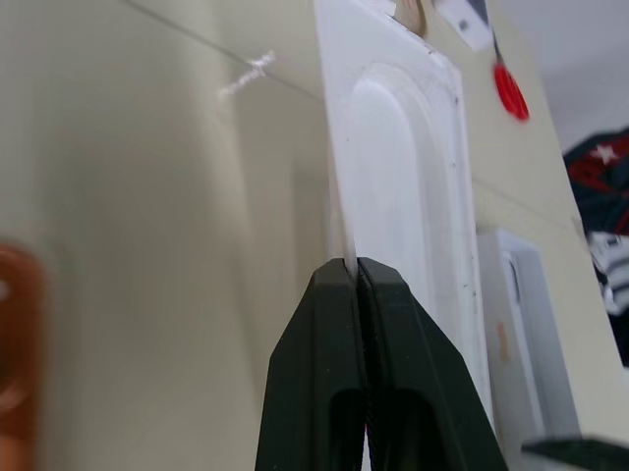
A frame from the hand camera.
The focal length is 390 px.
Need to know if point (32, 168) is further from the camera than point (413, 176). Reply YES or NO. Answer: NO
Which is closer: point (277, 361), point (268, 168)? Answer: point (277, 361)
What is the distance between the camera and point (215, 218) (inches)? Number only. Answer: 6.8
